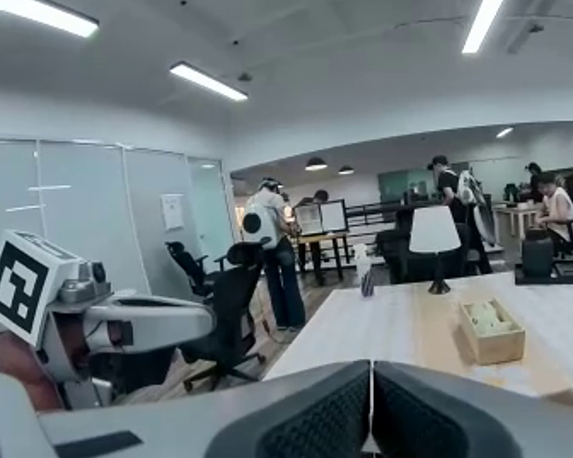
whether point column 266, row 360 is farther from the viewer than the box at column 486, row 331 yes
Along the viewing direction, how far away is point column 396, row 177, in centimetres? 511.1cm
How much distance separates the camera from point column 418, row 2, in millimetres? 2376mm
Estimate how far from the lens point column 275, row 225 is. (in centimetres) 236.7cm
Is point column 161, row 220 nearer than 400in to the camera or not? yes
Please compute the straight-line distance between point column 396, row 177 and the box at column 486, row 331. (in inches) 204.5in
